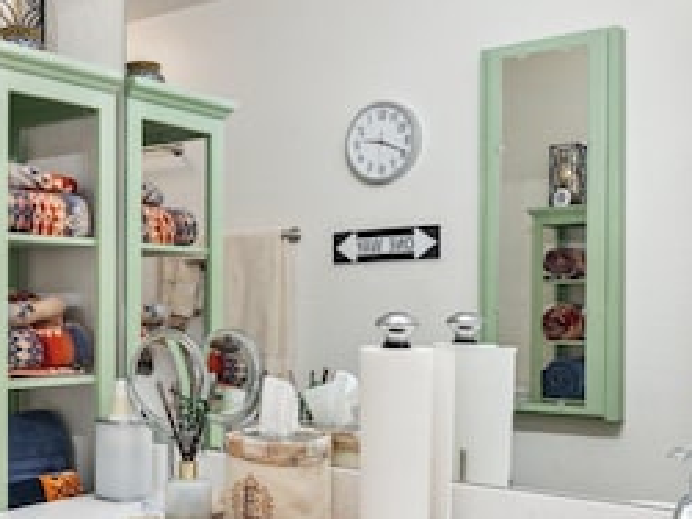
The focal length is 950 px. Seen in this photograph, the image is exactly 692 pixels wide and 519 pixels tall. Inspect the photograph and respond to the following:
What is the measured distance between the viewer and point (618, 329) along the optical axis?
138cm

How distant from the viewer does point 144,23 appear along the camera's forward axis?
1.86 metres

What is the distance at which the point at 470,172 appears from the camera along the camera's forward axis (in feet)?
4.89

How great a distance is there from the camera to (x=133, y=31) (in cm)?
188

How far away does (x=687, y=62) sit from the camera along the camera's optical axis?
4.45 ft

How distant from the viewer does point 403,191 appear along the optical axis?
154 centimetres

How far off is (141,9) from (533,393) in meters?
1.05

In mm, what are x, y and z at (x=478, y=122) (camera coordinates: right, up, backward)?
(190, 203, -1488)

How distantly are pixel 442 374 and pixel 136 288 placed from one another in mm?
715

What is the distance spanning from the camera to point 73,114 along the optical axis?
1.88 m

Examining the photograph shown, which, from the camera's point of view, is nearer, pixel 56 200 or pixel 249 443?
pixel 249 443

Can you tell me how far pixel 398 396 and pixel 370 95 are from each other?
0.52 metres

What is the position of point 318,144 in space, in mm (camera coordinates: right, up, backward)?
(-52, 192, -1630)

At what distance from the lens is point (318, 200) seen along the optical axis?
5.34 feet

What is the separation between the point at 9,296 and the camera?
1749mm

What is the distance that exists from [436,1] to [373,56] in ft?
0.42

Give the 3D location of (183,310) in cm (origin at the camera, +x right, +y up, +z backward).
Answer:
(-31, -10, -178)

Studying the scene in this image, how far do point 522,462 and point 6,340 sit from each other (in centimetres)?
90

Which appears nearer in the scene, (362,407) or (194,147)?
(362,407)

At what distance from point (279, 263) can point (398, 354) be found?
40cm
